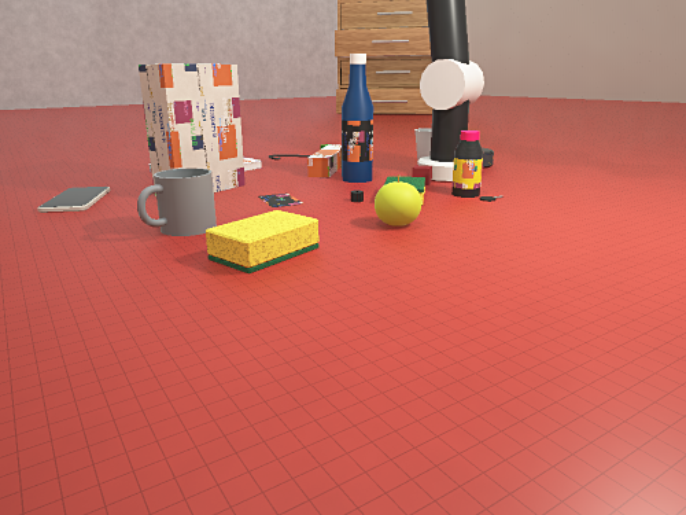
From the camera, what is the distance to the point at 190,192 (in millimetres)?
655

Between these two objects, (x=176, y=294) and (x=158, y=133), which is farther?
(x=158, y=133)

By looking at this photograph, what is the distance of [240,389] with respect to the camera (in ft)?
1.135

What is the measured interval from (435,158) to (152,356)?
0.742 metres

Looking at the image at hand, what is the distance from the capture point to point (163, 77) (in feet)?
2.581

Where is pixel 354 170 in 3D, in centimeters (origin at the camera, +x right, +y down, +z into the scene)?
(2.2, -16.4, 97.8)

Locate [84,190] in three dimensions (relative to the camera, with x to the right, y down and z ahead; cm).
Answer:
(-45.9, -12.0, 90.4)

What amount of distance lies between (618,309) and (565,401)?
16.7cm

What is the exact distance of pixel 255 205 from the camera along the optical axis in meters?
0.825

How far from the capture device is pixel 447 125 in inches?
38.05

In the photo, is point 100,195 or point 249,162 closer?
point 100,195

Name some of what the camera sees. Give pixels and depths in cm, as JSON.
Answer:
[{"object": "bottle", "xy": [468, 165], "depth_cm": 84.6}, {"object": "phone", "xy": [74, 199], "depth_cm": 83.5}, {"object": "box", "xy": [194, 120], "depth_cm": 84.7}]

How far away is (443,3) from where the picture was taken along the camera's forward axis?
90.8cm

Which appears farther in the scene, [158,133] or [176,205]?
[158,133]

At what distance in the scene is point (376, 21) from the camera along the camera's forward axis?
241.0 centimetres

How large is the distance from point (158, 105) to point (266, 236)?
0.403m

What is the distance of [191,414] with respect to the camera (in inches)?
12.63

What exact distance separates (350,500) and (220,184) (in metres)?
0.743
